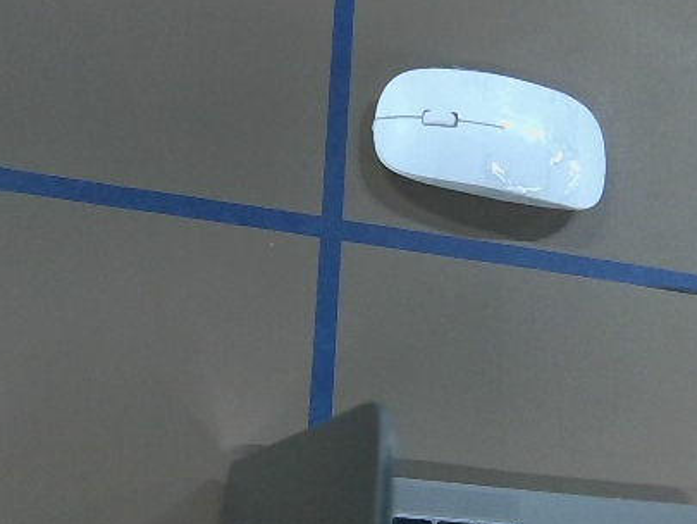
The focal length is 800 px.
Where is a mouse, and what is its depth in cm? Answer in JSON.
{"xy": [472, 131], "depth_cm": 35.9}
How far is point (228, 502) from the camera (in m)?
0.313
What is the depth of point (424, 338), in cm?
35.1
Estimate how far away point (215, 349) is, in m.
0.332
